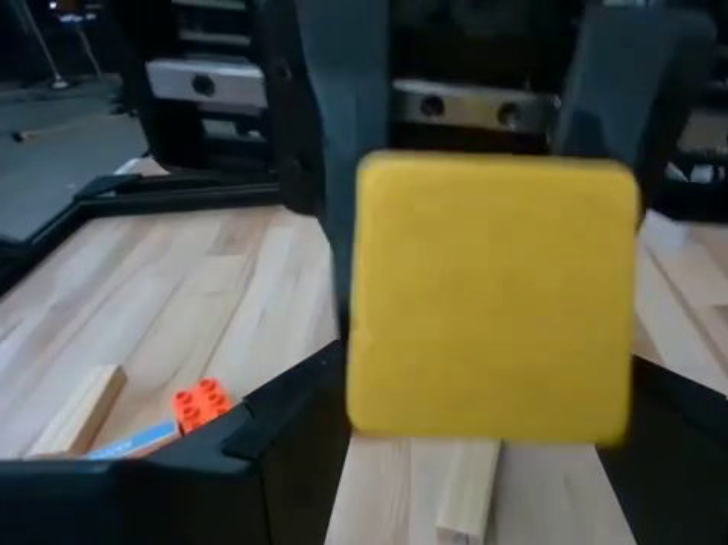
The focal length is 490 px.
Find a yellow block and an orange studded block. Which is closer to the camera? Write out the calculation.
Yellow block: pixel (494, 302), depth ≈ 6.7 cm
Orange studded block: pixel (199, 403), depth ≈ 31.9 cm
Comparison: 6.7 < 31.9
Answer: yellow block
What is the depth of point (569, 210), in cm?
6.8
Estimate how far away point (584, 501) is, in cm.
26.7
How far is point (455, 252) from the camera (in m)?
0.066
